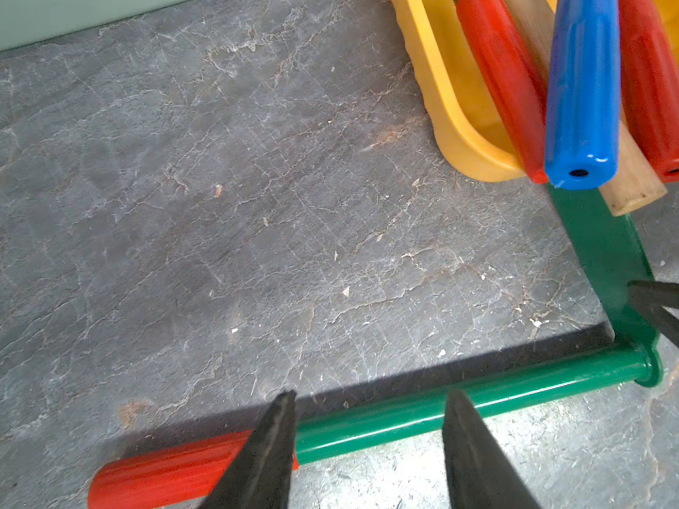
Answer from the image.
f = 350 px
Find the depth of the green shaft at pixel (510, 391). I need it in centimetres. 21.3 cm
How far left or right of the fingertips is the green shaft at pixel (510, 391) in centimetres? right by 8.8 cm
